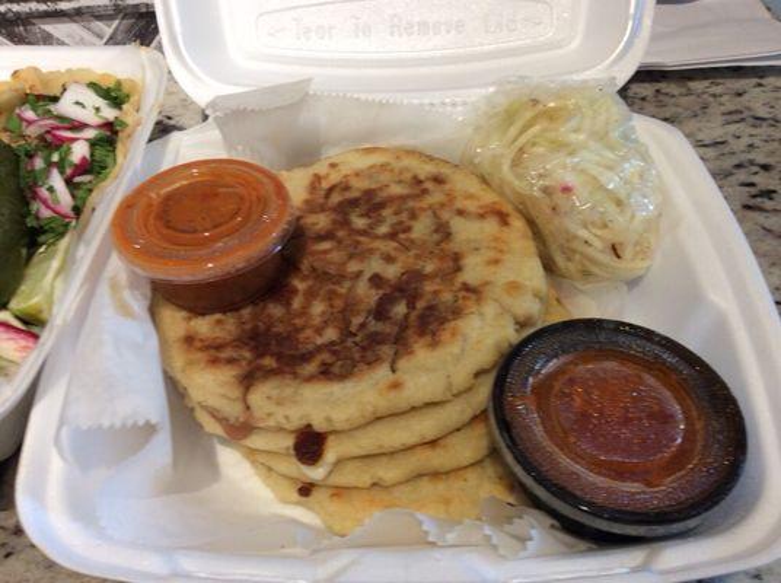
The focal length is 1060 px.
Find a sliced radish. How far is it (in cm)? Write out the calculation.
Pixel: (85, 105)
Opposite edges: (60, 98), (118, 114)
Size in pixels = √((118 - 60)² + (114 - 98)²) = 60 px
Real size ≈ 2.7 cm
Depth = focal length · real size / size in pixels = 1060 · 2.7 / 60 = 47.7 cm
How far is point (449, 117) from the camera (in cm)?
46.3
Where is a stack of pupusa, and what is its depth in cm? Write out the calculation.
Pixel: (370, 341)
Opposite edges: (280, 496), (469, 175)
Size in pixels = √((469 - 280)² + (496 - 175)²) = 373 px
Real size ≈ 13.0 cm
Depth = focal length · real size / size in pixels = 1060 · 13.0 / 373 = 36.9 cm
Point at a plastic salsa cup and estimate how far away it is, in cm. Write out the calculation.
Pixel: (206, 232)
Opposite edges: (114, 242), (295, 223)
Size in pixels = √((295 - 114)² + (242 - 223)²) = 182 px
Real size ≈ 6.4 cm
Depth = focal length · real size / size in pixels = 1060 · 6.4 / 182 = 37.3 cm
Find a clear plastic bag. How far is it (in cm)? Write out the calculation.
Pixel: (571, 175)
Opposite edges: (503, 86), (644, 271)
Size in pixels = √((644 - 503)² + (271 - 86)²) = 233 px
Real size ≈ 9.4 cm
Depth = focal length · real size / size in pixels = 1060 · 9.4 / 233 = 42.8 cm
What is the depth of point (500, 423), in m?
0.340
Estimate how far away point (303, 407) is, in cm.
35.1
